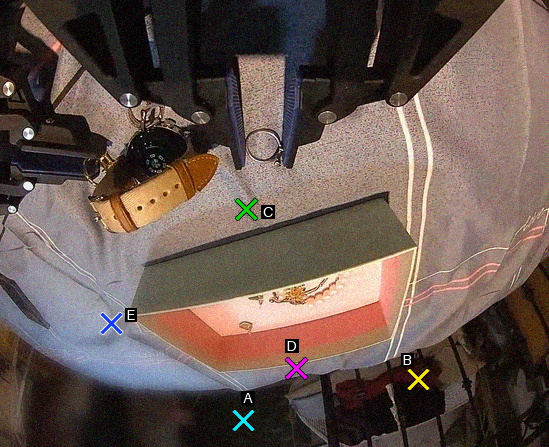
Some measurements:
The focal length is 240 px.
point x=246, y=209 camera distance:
147 mm
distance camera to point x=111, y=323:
232 mm
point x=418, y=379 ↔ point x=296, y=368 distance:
1059 mm
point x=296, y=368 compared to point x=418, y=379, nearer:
Point x=296, y=368
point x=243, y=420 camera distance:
1842 mm
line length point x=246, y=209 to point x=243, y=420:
2684 mm
